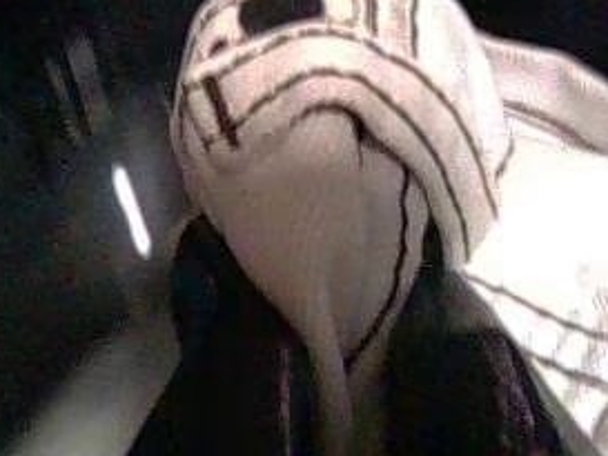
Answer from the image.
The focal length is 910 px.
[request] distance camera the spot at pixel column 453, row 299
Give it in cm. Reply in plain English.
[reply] The spot at pixel column 453, row 299 appears at a camera distance of 8 cm.
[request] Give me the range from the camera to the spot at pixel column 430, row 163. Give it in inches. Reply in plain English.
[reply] From where the picture was taken, the spot at pixel column 430, row 163 is about 3 in away.
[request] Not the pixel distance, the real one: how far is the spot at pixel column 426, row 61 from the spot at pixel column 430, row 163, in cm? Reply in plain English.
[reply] The spot at pixel column 426, row 61 and the spot at pixel column 430, row 163 are 1 cm apart.
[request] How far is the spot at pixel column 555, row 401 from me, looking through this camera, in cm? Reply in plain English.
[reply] The range from the camera to the spot at pixel column 555, row 401 is 7 cm.
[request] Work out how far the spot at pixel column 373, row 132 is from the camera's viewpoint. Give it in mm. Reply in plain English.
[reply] The spot at pixel column 373, row 132 sits 76 mm from the camera.
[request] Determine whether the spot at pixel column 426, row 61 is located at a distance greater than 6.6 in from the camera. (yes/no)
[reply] no
